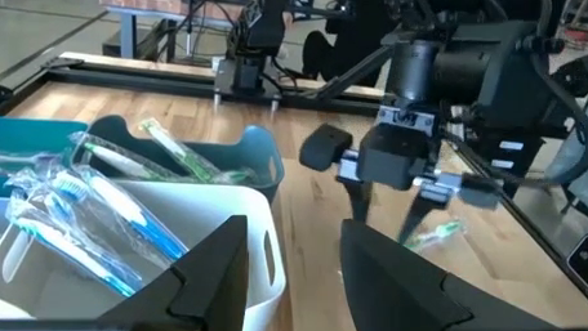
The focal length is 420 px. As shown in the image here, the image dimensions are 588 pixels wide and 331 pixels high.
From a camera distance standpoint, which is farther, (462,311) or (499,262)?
(499,262)

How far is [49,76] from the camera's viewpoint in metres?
0.72

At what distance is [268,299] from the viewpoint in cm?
27.7

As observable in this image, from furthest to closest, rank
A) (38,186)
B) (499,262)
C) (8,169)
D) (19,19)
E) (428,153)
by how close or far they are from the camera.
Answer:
(19,19)
(499,262)
(8,169)
(428,153)
(38,186)

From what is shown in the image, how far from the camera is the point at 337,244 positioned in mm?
466

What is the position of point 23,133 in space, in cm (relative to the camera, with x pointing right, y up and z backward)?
(-31.0, 3.7, -45.1)

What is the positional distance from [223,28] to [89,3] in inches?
163.78

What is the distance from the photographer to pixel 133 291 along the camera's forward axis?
289mm

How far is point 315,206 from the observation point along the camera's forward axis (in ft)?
1.72

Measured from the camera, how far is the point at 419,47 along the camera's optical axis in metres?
0.36

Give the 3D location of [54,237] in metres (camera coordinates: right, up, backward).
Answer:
(-0.173, -0.052, -0.287)

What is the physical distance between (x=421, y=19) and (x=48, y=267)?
37.4cm

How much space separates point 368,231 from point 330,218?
0.41 m

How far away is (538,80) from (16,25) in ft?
15.18

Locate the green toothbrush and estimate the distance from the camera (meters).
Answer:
(435, 235), 0.504 meters

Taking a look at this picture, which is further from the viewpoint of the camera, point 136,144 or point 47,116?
point 47,116

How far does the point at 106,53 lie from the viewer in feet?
6.98

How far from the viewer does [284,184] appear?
1.821 feet
